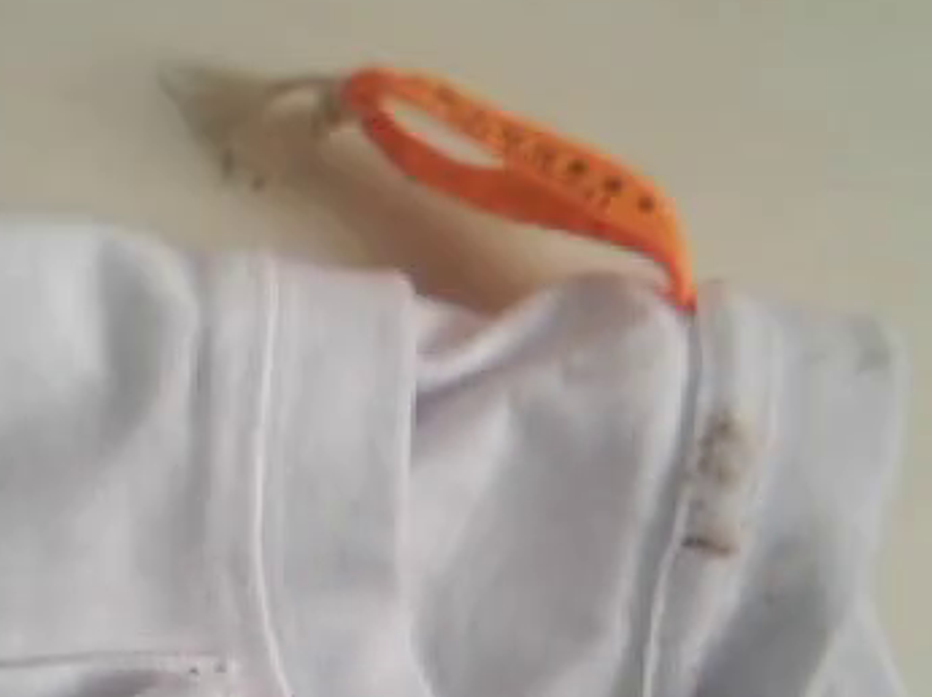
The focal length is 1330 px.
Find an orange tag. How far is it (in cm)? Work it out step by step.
Location: (557, 182)
Opposite edges: (342, 86), (688, 252)
Size in the image = √((688 − 342)² + (252 − 86)²) = 384 px
Real size ≈ 4.8 cm
Depth = focal length × real size ÷ size in the image = 1330 × 4.8 ÷ 384 = 16.6 cm
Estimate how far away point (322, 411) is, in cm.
16.2
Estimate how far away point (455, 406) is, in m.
0.171
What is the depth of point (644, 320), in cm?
16.5
